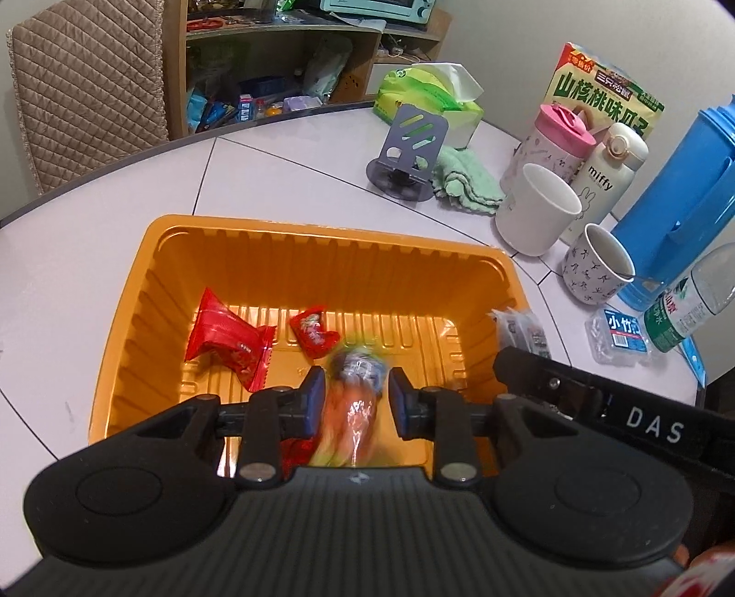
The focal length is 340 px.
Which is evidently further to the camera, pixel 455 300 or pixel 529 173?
pixel 529 173

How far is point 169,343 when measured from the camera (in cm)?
20.3

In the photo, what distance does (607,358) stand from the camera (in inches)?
11.99

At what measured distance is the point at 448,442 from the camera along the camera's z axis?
7.2 cm

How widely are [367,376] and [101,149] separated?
96.5 cm

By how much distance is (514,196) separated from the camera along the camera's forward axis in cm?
34.2

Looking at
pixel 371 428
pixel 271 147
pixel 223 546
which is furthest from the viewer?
pixel 271 147

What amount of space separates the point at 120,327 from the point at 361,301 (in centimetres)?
17.7

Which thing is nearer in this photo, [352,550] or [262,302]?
[352,550]

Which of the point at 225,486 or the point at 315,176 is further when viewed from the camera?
the point at 315,176

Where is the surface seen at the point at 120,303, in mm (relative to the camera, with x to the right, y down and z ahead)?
(-139, 7, 165)

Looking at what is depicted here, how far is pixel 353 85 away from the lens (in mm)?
1003

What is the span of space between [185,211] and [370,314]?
0.21 meters

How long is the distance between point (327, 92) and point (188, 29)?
0.58 meters

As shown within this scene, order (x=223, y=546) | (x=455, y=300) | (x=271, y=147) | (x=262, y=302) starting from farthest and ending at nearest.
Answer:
(x=271, y=147) → (x=455, y=300) → (x=262, y=302) → (x=223, y=546)

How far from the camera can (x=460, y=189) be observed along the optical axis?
14.69 inches

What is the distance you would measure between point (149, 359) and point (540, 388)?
0.21 m

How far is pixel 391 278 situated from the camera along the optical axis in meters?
0.26

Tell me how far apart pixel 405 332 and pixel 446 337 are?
0.04m

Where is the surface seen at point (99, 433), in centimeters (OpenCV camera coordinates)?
(-12.8, 7.0, 12.1)

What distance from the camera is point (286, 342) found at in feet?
0.82

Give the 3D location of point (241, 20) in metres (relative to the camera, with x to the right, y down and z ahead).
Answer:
(-0.291, -0.667, 0.614)

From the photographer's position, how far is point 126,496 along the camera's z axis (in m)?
0.04
